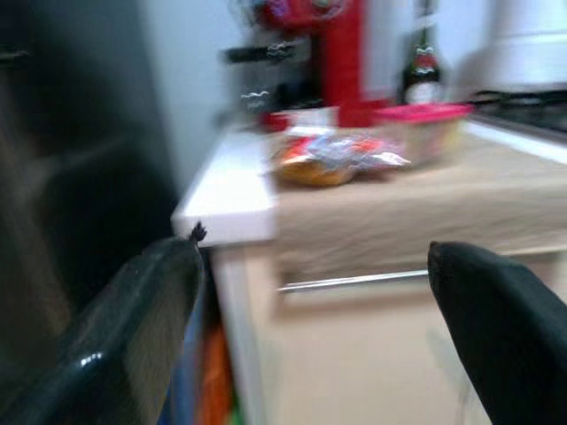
The camera depth at the point at (x=328, y=252) is 38 centimetres.
By my estimate, the point at (x=477, y=316) is 8 centimetres from the camera.
The camera's distance to the point at (x=306, y=91) comes out to 75 centimetres.
The distance from the camera to the point at (x=189, y=45) is 82 centimetres.
The camera's distance to the point at (x=251, y=180) comes out to 44 centimetres.
Relative to the camera, the point at (x=410, y=137) sits at a depth of 41 centimetres.
From the point at (x=251, y=180) to the point at (x=189, y=45) it is 54 centimetres.
